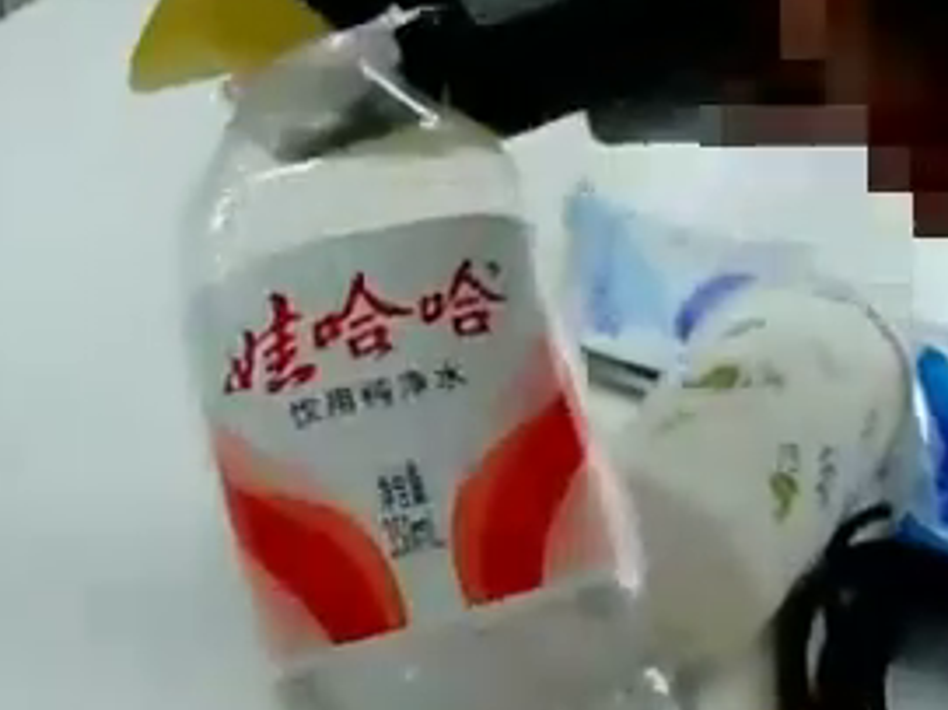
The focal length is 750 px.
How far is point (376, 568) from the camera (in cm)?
9.7
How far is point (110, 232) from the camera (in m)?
0.274
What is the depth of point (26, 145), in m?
0.336
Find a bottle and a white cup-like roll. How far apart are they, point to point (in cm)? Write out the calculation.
Bottle: pixel (432, 529), depth ~ 9.8 cm
White cup-like roll: pixel (750, 452), depth ~ 14.3 cm
Offset across the image ~ 6.0 cm
Depth offset = 14.3 - 9.8 = 4.5 cm
Total distance = sqrt(offset across the image**2 + depth offset**2) = sqrt(6.0**2 + 4.5**2) = 7.5 cm
